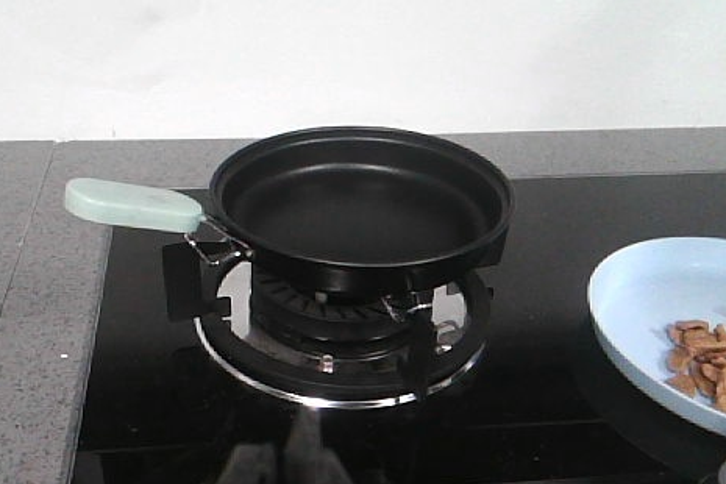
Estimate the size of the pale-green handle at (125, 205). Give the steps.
Real size ≈ 6.3 cm
Opposite edges: (66, 196), (203, 217)
Apparent size = √((203 − 66)² + (217 − 196)²) = 139 px
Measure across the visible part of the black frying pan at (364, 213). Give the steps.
Real size ≈ 21.9 cm
Opposite edges: (74, 212), (509, 212)
Apparent size = 509 − 74 = 435 px
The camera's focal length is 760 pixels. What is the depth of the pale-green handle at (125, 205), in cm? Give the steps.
Distance = focal length × real size / apparent size = 760 × 6.3 / 139 = 34.4 cm
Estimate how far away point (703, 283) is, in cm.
48.9
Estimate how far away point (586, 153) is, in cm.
67.1
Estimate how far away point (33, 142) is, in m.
0.663
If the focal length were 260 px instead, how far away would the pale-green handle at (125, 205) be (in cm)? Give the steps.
Distance = focal length × real size / apparent size = 260 × 6.3 / 139 = 11.8 cm
